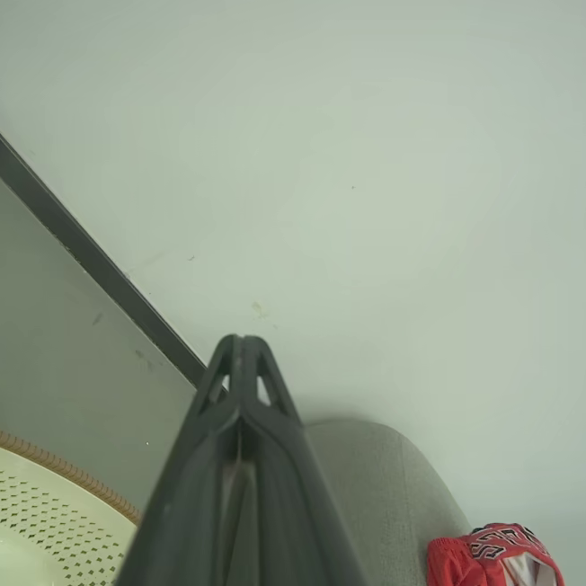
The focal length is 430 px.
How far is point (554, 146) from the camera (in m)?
0.478
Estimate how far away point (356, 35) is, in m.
0.450
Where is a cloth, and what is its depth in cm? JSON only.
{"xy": [493, 573], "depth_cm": 51.7}
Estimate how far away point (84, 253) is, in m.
0.693
